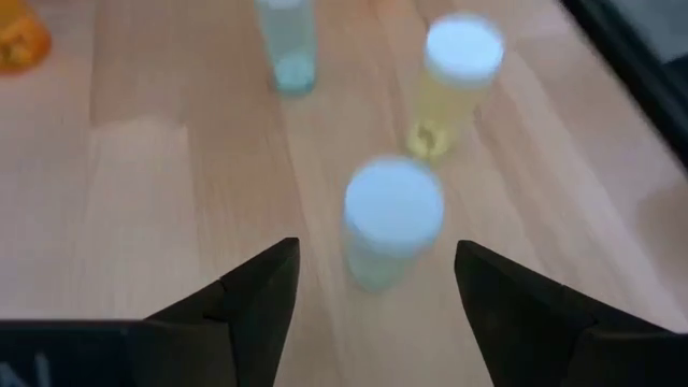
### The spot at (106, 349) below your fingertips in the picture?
yes

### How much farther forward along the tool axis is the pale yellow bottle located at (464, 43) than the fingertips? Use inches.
1.1 inches

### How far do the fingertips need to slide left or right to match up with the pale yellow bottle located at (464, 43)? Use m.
right by 0.029 metres

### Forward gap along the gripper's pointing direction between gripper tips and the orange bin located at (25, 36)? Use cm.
9.7 centimetres

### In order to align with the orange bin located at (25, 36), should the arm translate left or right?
left

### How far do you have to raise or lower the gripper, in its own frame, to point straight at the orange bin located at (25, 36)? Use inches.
up by 2.9 inches

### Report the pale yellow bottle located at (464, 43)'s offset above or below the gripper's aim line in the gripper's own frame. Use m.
up by 0.064 metres

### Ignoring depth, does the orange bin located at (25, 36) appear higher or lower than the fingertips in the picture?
higher

